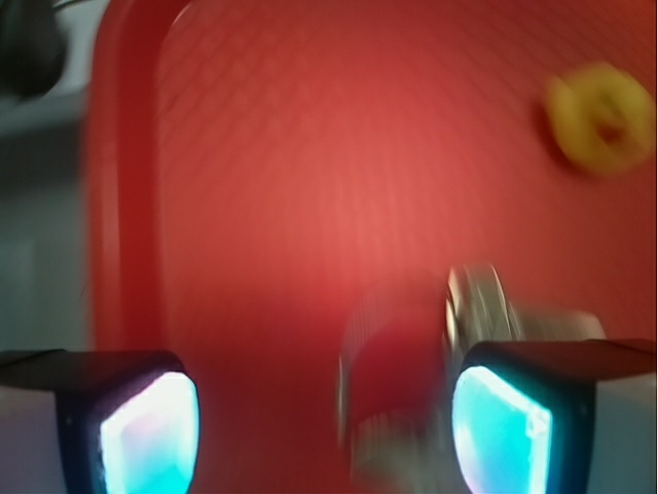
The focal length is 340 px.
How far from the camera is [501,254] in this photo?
0.115 m

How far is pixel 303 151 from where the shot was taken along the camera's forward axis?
0.121 m

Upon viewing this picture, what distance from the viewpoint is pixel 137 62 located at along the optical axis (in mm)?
120

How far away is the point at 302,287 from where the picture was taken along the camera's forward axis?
0.387 feet

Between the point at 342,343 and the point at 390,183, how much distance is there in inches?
2.27

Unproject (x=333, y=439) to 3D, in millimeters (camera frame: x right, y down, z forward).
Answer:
(7, 65, 114)

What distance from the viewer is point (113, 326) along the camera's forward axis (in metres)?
0.107

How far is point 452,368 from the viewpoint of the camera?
0.113 meters

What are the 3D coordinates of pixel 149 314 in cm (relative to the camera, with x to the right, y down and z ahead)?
(-5.7, 2.2, 11.6)

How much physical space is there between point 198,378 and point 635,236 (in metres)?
0.166

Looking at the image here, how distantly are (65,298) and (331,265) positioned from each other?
4.17 inches

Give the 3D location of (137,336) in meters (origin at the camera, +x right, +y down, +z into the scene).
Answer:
(-0.059, 0.028, 0.113)

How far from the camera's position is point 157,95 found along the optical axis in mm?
123

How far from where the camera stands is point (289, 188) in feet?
0.395

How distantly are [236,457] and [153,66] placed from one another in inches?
5.78

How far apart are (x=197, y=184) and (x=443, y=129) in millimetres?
90

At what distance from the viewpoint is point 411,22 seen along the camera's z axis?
12.1 centimetres

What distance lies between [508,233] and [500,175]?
0.067 ft
